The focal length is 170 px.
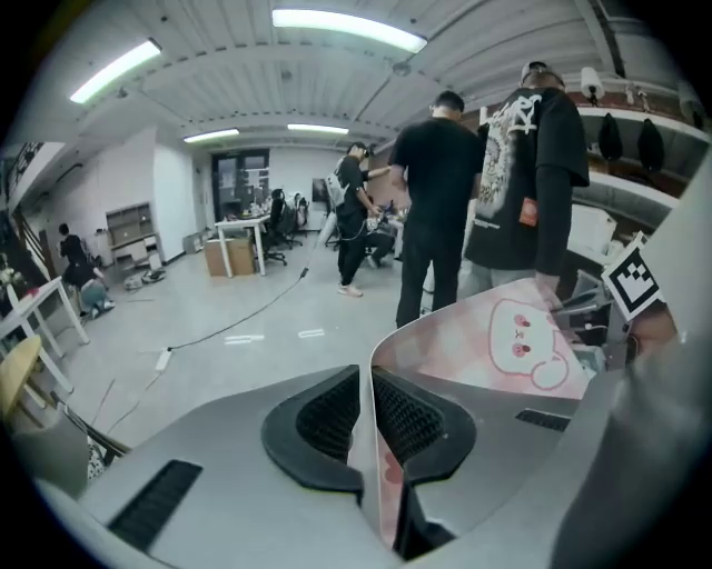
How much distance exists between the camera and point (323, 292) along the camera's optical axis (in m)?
1.838

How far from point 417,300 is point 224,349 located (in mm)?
1415

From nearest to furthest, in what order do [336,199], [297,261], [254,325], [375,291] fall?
[254,325]
[336,199]
[375,291]
[297,261]

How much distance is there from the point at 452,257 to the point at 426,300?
1.111m

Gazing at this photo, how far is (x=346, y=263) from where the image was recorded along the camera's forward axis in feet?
5.807

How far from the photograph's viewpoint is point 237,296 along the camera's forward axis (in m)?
1.581

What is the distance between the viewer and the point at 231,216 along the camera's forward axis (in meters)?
1.860

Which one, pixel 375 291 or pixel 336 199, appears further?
pixel 375 291

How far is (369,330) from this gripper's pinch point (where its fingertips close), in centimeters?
129.9

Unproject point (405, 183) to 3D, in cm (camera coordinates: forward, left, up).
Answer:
(88.3, -26.8, 58.2)

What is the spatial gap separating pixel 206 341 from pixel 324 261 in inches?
78.04

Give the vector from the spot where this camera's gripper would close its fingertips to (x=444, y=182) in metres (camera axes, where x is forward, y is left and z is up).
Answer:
(0.578, -0.399, 0.536)

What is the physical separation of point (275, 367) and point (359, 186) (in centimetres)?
162.8

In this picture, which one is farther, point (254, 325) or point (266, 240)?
point (266, 240)

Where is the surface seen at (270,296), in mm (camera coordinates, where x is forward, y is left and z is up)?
(1666, 943, -140)

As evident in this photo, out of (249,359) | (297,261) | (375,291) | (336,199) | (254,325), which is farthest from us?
(297,261)

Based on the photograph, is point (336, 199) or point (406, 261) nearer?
point (406, 261)

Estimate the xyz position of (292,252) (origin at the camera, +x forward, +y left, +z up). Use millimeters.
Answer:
(3003, 1267, 569)

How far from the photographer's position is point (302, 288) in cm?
187.8

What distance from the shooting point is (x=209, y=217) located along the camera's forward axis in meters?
3.756

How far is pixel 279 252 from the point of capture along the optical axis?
2.942m

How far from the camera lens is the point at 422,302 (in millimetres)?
1837

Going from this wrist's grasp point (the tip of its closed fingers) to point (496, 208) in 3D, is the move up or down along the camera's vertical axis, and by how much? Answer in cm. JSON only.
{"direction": "up", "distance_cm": 32.1}

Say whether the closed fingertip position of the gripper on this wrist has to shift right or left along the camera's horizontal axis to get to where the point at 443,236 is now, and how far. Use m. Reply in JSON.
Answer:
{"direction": "right", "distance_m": 0.434}

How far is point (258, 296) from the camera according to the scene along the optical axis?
163.2 cm

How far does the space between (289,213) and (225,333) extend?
71.97 inches

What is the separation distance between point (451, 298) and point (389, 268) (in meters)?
1.693
